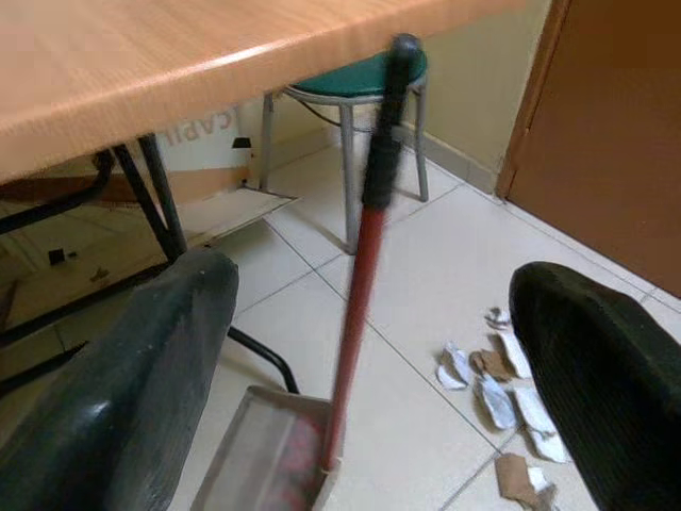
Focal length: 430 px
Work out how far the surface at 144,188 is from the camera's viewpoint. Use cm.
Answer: 70.5 centimeters or so.
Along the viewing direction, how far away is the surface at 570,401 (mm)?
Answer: Its depth is about 78 millimeters.
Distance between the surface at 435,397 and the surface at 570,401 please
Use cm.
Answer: roughly 83.5 centimeters
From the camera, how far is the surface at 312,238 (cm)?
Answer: It's 117.0 centimeters away.
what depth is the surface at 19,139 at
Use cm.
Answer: Approximately 17.1 centimeters.
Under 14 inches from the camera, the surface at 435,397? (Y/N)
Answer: N
